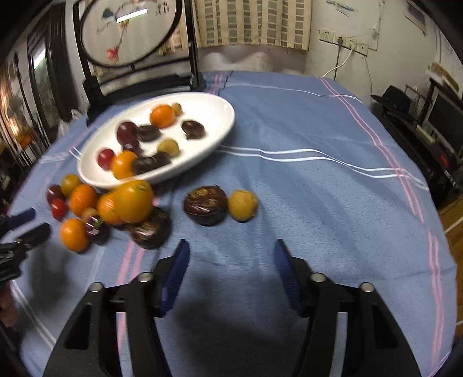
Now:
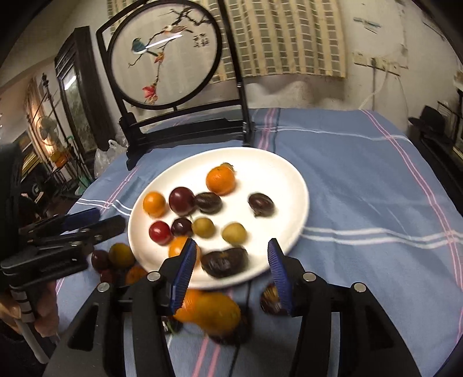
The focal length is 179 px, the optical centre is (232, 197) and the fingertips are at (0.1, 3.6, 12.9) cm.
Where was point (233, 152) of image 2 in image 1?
[177, 97]
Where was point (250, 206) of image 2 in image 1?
[183, 129]
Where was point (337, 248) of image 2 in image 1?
[264, 162]
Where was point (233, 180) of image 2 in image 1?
[173, 115]
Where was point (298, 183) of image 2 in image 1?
[229, 112]
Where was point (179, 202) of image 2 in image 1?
[123, 133]
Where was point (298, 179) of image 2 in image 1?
[229, 110]
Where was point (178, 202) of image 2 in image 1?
[123, 133]
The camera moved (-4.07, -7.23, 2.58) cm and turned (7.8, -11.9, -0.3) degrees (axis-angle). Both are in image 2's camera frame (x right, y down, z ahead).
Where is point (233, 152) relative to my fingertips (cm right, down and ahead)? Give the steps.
Same point in image 1: (177, 97)
Lens distortion: too large to triangulate
Estimated depth: about 31.6 cm
Right of the camera = (x - centre x) * depth / focal length = (233 - 232) * 31.6 / 179 = 0.2 cm
Down from the camera = (y - centre y) * depth / focal length = (152 - 197) * 31.6 / 179 = -7.9 cm
From the fingertips = (right, down, depth) - fingertips = (0.2, -7.9, 31.6) - (0.1, 3.6, 12.9) = (0.1, -11.5, 18.7) cm
Between the fingers? no
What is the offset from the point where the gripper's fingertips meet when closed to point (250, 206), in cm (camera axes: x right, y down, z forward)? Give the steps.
Same point in image 1: (183, 129)
Lens distortion: too large to triangulate
Estimated depth: about 22.3 cm
Right of the camera = (x - centre x) * depth / focal length = (250 - 232) * 22.3 / 179 = 2.2 cm
Down from the camera = (y - centre y) * depth / focal length = (206 - 197) * 22.3 / 179 = 1.1 cm
From the fingertips = (right, down, depth) - fingertips = (2.2, 1.1, 22.3) - (0.1, 3.6, 12.9) = (2.1, -2.5, 9.4) cm
Between the fingers? no
